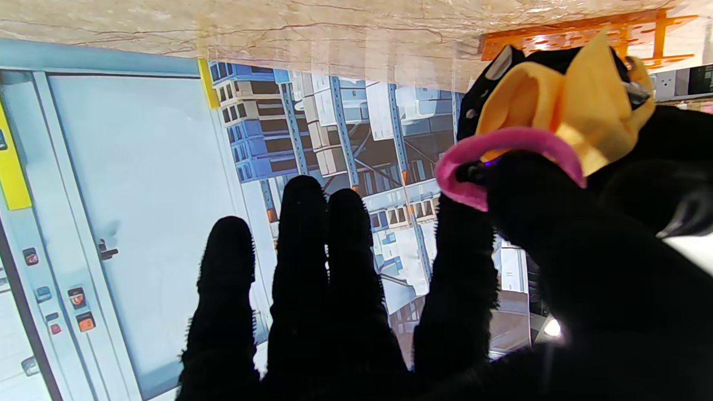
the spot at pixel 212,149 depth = 42 centimetres
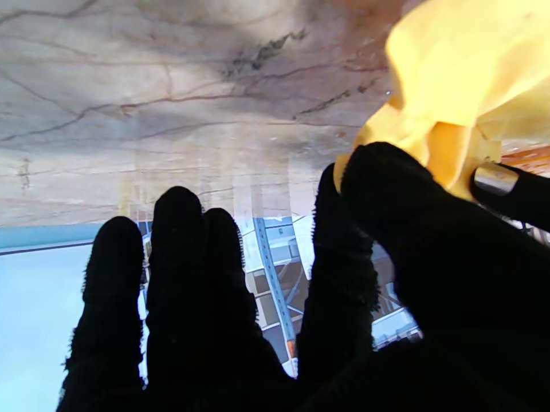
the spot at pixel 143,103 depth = 13 centimetres
